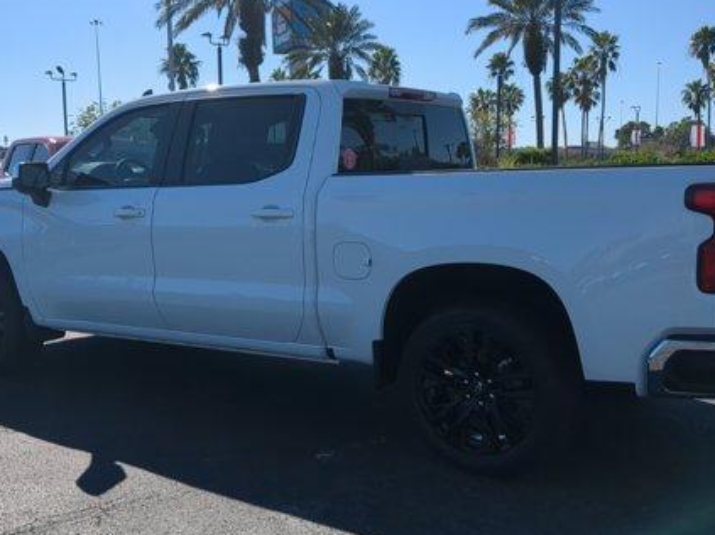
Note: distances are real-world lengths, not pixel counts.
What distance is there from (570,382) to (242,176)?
86.0 inches

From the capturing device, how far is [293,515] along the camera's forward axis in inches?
161

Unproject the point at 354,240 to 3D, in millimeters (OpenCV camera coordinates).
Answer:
(-18, -139, 4630)

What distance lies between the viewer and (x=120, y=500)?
14.0ft

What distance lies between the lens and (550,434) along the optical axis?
166 inches

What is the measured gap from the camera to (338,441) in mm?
5143

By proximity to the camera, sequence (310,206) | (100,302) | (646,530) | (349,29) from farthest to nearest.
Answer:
1. (349,29)
2. (100,302)
3. (310,206)
4. (646,530)

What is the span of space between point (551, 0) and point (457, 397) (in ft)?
114

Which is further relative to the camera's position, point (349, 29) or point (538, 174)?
point (349, 29)

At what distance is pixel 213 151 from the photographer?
17.7 ft

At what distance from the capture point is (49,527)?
398 cm

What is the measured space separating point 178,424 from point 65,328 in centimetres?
125

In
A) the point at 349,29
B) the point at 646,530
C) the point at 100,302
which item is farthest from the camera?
the point at 349,29

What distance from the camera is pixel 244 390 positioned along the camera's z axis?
6236mm

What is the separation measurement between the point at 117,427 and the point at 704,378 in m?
3.34

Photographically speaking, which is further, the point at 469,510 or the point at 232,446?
the point at 232,446

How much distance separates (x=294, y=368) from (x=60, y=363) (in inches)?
74.4

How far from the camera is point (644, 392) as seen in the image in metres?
3.95

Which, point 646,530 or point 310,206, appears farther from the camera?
point 310,206

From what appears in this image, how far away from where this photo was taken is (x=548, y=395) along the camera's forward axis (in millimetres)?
4194

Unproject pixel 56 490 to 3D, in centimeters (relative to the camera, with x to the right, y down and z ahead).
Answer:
(-148, 110, 440)

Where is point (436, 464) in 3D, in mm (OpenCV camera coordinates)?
(416, 1037, 4724)

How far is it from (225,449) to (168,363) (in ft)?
7.30
